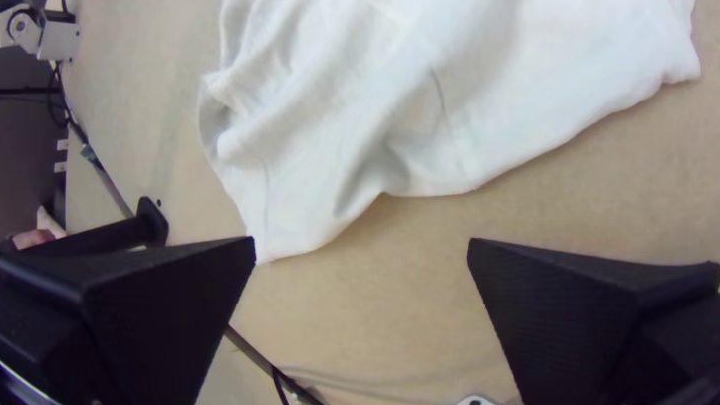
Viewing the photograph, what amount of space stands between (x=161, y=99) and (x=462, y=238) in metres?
0.26

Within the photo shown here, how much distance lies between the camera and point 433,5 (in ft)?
0.51

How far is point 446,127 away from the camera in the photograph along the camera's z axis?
16.8 cm

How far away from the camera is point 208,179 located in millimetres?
243

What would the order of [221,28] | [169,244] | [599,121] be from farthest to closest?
[169,244], [221,28], [599,121]

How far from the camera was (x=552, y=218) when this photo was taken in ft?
0.52

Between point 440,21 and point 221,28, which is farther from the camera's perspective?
point 221,28

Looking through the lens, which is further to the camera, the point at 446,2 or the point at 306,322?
the point at 306,322

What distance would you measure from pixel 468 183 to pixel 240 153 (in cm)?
14.3

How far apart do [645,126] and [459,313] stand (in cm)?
14.8

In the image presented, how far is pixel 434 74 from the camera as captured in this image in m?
0.16

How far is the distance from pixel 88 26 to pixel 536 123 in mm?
501

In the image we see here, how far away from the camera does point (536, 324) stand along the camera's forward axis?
0.07 metres

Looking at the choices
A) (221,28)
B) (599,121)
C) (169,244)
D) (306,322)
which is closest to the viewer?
(599,121)

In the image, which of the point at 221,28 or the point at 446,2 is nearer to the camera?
the point at 446,2

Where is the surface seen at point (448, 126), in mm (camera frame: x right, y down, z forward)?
(45, -38, 168)

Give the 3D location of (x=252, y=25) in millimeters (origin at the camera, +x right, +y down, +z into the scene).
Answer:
(-71, -112, 192)

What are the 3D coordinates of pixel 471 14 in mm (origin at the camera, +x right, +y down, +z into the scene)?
(57, -94, 148)

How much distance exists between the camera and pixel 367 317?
8.45 inches

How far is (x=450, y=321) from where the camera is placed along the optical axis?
7.62 inches

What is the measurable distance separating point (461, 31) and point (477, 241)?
0.367 ft

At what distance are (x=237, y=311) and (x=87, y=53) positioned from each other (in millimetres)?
370

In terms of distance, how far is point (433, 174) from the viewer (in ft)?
0.58
